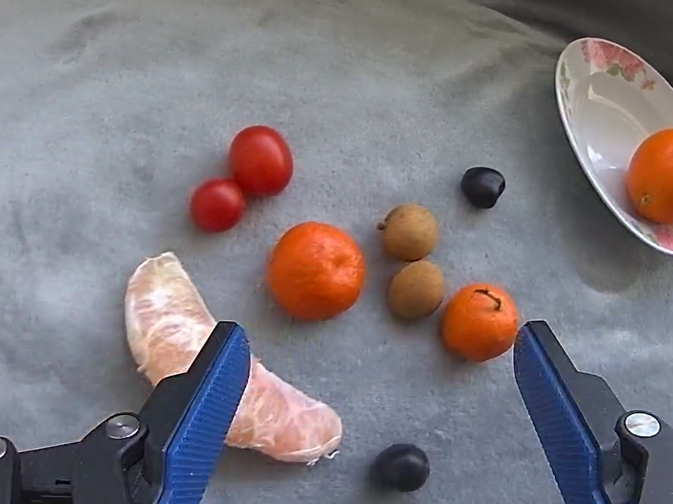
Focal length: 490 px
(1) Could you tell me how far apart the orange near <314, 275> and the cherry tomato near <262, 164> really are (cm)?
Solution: 5.6
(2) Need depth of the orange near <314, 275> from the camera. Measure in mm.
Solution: 187
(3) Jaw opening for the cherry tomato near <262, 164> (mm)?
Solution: 28
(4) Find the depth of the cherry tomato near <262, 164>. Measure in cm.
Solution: 20.8
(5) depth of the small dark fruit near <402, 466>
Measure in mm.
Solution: 173
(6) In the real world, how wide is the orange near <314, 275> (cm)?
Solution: 3.9
